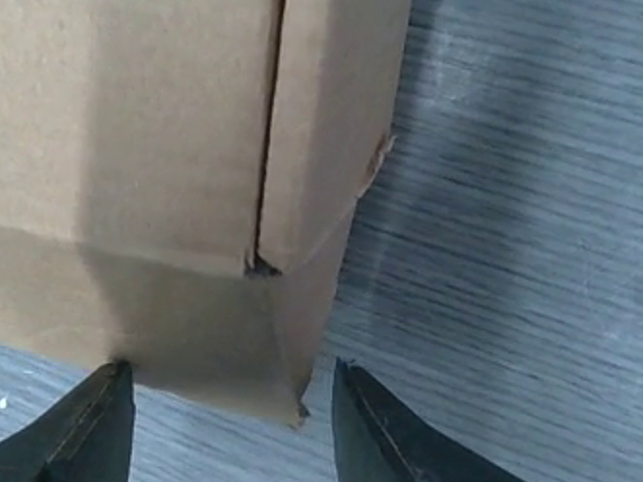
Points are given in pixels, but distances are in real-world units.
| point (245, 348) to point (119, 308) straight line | 0.8 inches. |
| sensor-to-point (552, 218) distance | 5.8 inches. |
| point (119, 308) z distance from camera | 4.8 inches. |
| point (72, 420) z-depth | 4.2 inches. |
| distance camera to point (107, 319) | 5.0 inches. |
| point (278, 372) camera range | 5.1 inches. |
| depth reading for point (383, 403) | 4.7 inches. |
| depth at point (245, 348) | 4.8 inches. |
